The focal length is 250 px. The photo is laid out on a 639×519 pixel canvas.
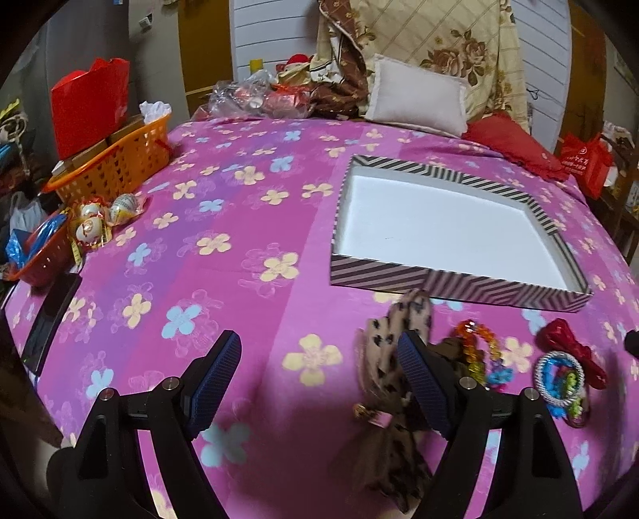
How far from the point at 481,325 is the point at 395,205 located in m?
0.190

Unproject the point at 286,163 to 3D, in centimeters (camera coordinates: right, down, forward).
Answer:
(-5.6, -17.2, 37.7)

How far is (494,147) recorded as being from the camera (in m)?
0.567

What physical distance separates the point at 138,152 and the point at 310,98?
68.2 centimetres

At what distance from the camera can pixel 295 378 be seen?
0.525 ft

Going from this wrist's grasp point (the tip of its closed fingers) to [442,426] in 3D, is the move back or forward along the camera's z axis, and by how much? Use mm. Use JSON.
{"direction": "back", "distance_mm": 72}

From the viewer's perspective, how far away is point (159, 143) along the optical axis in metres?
0.400

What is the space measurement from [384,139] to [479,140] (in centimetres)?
42.5

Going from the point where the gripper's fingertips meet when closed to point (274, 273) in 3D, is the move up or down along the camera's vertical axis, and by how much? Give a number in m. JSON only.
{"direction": "up", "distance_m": 0.030}

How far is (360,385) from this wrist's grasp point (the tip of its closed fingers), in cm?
5.7

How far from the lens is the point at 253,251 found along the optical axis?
24.9 cm

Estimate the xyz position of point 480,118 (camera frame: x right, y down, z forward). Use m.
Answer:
(0.688, -0.641, 0.737)

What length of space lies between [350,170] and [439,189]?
5.76 inches

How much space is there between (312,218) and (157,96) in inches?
63.91

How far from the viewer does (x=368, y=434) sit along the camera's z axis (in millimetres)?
126

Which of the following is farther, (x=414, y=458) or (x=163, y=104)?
(x=163, y=104)

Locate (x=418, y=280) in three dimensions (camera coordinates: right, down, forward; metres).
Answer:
(0.081, 0.010, 0.189)

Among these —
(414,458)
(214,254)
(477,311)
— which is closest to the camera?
(414,458)

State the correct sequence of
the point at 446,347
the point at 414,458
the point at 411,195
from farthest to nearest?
the point at 411,195 → the point at 446,347 → the point at 414,458

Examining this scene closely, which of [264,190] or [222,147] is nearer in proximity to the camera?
[264,190]

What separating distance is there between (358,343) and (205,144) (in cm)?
59.5

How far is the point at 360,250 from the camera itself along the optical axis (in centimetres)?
24.6

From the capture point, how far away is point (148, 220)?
0.300 metres

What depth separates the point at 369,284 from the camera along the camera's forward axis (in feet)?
0.673

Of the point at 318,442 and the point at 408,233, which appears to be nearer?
the point at 318,442

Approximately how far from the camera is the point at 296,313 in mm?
197

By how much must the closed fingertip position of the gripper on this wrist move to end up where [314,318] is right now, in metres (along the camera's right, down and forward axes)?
(-0.004, 0.006, 0.064)
